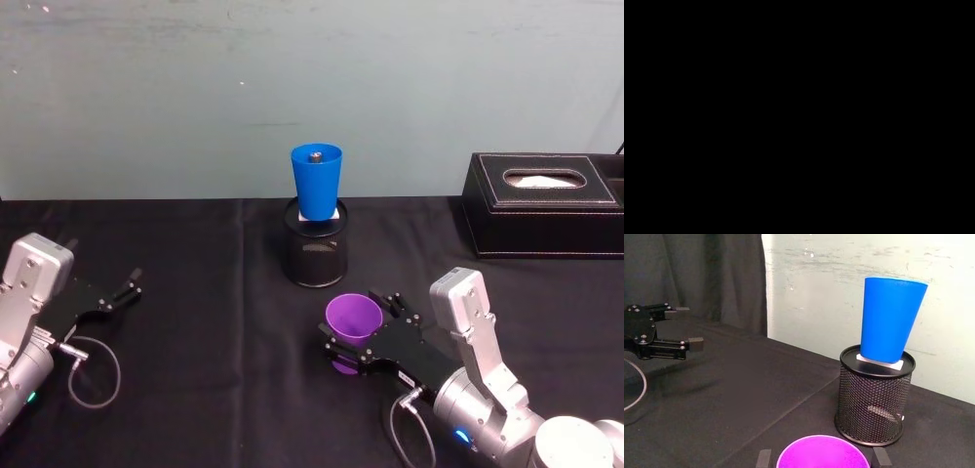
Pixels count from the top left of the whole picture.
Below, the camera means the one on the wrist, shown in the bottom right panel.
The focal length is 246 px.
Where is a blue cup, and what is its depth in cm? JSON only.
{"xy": [889, 319], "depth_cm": 24.0}
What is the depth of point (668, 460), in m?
0.264
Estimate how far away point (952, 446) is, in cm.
29.5
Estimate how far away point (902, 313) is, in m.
0.236
